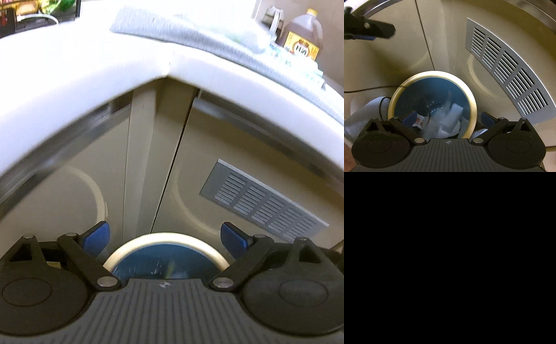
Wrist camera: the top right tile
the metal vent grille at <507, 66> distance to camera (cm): 14
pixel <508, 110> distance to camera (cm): 18
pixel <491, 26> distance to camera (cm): 12
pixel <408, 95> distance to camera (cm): 37
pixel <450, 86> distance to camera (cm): 35
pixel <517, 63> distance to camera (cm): 11
